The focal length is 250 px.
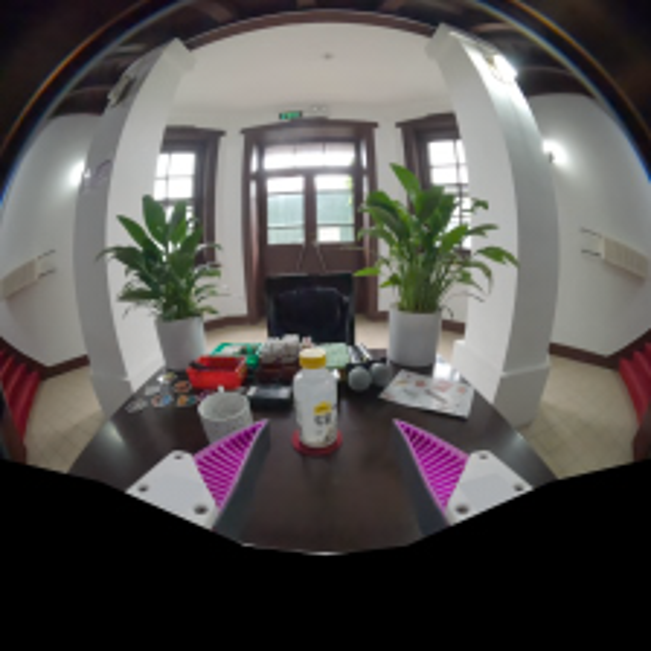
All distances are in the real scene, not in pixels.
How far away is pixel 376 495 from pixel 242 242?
162.15 inches

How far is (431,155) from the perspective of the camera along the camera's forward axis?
3.418m

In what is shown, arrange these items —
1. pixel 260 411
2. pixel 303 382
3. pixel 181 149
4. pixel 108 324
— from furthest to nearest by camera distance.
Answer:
pixel 181 149
pixel 108 324
pixel 260 411
pixel 303 382

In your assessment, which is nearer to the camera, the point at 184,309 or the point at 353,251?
the point at 184,309

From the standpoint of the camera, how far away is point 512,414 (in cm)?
126.2

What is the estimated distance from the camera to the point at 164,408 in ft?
1.757

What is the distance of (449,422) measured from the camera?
18.89 inches

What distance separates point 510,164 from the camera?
83.7 cm

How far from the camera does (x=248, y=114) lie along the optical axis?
3.078 m

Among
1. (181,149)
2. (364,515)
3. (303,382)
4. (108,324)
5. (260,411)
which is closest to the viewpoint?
(364,515)

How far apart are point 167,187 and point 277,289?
324.5 centimetres

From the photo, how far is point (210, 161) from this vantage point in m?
3.164

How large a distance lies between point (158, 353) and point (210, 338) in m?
2.168

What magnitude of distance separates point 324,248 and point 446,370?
3.904m

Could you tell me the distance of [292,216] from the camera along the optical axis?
4089mm

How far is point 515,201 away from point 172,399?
166.1 centimetres

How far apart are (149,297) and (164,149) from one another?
3.744 metres

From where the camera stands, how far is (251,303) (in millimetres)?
4177

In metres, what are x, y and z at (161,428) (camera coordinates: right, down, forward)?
(-0.381, 0.240, 0.458)

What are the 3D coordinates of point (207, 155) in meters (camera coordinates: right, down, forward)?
(-1.940, -2.776, 3.128)

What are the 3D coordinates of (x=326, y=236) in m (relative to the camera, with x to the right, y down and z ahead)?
(0.014, -1.525, 4.245)

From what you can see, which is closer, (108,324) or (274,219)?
(108,324)

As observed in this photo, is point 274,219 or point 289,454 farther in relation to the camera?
point 274,219
